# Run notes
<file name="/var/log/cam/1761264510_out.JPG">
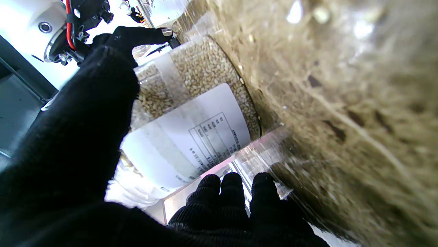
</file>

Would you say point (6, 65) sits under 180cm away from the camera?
no
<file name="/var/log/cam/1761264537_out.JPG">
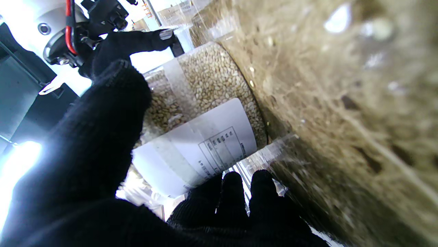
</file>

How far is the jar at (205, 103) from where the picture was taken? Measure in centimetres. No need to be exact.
9cm
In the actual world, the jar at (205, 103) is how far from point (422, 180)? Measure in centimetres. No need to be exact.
8cm
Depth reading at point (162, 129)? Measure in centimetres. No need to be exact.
9cm
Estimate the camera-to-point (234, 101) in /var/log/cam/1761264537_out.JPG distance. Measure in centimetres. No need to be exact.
9cm
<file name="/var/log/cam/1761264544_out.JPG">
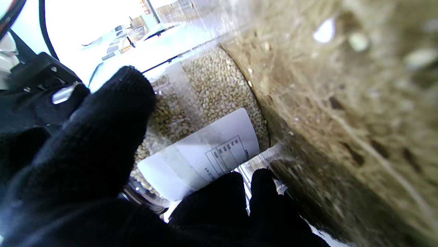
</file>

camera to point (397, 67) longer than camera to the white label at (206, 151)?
no
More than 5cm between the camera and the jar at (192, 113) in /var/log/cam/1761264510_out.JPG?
yes
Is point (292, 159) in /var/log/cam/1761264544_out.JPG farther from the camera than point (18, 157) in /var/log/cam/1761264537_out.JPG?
no
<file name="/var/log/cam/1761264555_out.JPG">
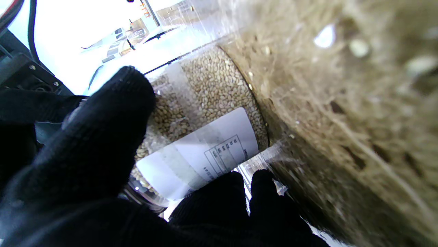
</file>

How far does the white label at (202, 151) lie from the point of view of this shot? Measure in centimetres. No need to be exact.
10cm
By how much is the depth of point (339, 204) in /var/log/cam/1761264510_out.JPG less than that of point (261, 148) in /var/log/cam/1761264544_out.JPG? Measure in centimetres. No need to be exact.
4cm
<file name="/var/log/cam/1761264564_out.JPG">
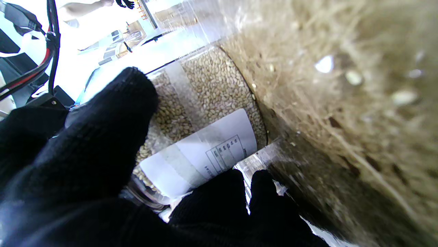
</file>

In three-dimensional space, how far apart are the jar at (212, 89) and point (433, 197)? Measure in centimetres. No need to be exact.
8cm
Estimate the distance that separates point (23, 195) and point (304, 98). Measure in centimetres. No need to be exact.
8cm
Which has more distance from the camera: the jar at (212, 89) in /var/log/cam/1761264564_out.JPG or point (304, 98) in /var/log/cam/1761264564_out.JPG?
the jar at (212, 89) in /var/log/cam/1761264564_out.JPG
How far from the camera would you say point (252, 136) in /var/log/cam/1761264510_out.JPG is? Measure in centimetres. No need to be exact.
11cm
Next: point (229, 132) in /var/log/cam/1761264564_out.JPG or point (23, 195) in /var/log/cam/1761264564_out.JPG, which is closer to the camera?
point (23, 195) in /var/log/cam/1761264564_out.JPG
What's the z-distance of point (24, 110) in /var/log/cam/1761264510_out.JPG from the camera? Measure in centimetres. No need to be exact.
271cm
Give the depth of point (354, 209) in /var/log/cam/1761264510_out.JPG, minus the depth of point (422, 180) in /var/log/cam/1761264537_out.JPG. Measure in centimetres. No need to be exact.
3cm
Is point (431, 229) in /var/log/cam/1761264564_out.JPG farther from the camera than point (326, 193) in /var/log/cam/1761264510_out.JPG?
no
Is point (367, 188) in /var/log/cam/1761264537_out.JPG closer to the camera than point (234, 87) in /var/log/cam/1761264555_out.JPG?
yes
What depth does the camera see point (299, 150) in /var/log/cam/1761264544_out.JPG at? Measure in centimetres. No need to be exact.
8cm
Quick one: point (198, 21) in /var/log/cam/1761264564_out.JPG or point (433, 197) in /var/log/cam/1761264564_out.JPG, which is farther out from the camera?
point (198, 21) in /var/log/cam/1761264564_out.JPG
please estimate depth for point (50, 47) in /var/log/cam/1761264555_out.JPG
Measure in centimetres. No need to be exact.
251cm
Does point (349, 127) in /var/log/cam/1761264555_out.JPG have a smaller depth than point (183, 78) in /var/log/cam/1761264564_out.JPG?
yes
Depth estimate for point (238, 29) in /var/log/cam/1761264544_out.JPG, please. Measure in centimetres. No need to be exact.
8cm
